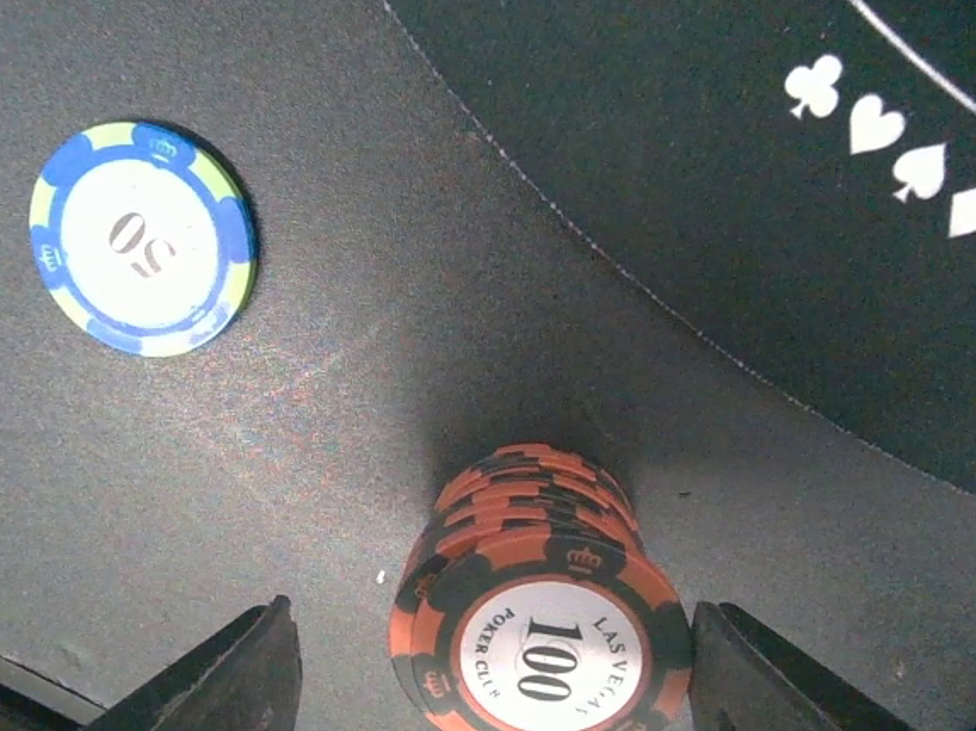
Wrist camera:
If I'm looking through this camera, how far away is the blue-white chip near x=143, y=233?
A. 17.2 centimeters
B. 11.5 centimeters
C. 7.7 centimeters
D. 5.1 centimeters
B.
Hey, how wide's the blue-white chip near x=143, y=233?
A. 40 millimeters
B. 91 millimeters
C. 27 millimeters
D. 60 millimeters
A.
